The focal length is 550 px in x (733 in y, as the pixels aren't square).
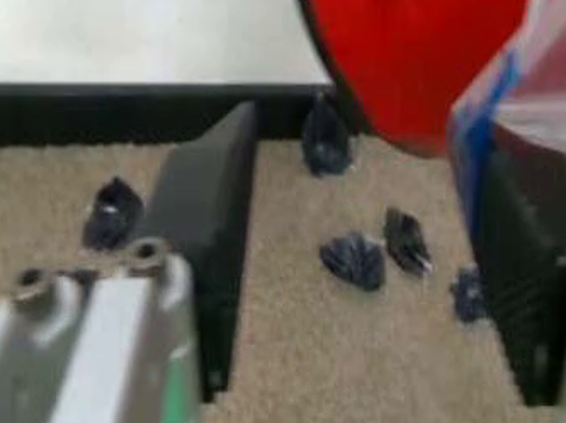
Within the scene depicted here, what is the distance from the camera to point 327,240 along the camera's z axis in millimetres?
506

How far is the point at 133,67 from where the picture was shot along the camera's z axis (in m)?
0.47

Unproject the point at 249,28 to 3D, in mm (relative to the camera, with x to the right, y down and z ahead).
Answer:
(-28, -121, 479)

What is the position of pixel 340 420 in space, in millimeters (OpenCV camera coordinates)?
(45, 116, 421)

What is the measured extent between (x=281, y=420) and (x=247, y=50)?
0.780ft

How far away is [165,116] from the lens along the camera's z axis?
50.6 cm

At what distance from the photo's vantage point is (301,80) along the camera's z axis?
0.53 m

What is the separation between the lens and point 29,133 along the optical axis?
482 millimetres

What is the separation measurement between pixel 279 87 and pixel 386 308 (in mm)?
183

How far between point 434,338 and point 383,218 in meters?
0.10

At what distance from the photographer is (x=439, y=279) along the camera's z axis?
508mm

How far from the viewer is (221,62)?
49.3cm

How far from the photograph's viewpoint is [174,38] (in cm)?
46.7

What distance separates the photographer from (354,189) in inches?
21.39

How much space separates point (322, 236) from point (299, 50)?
13.1cm

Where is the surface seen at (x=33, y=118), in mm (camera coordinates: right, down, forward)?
(-211, -60, 474)

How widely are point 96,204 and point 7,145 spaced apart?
0.09 metres

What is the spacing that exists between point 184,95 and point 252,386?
0.20 metres
